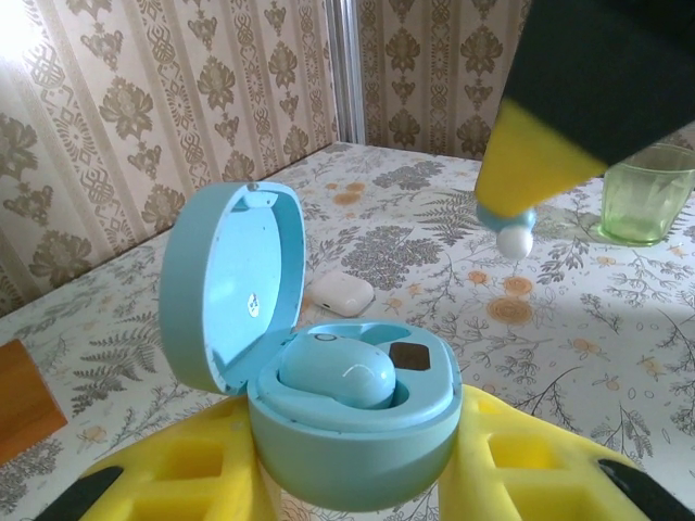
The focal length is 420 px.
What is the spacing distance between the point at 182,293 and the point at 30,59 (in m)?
0.516

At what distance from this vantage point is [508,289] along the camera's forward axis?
412mm

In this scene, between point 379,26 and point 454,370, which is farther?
point 379,26

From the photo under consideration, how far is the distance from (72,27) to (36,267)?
0.265 meters

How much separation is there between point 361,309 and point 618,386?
212 millimetres

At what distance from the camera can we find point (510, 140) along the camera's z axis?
0.125 m

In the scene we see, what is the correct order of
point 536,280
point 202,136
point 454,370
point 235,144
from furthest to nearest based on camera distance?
point 235,144, point 202,136, point 536,280, point 454,370

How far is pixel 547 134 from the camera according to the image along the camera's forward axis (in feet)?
0.387

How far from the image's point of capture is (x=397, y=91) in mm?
783

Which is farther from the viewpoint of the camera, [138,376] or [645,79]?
[138,376]

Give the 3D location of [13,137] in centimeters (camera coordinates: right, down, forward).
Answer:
(-34.6, -12.7, 42.9)

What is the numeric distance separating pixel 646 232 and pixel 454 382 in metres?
0.472

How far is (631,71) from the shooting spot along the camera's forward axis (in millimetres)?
104

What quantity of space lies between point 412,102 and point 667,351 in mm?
592

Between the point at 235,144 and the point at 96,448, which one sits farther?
the point at 235,144

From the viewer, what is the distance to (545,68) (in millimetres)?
113

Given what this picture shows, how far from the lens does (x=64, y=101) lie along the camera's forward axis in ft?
1.505

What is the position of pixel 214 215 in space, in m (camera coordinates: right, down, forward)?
(-0.022, -0.007, 0.067)

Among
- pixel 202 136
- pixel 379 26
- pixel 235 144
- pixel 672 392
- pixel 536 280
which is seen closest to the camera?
pixel 672 392

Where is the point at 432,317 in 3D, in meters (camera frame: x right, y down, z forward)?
(0.075, 0.051, 0.387)

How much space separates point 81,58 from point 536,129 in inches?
20.65

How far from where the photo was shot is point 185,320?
0.062 metres

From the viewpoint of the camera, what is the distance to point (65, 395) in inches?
13.56
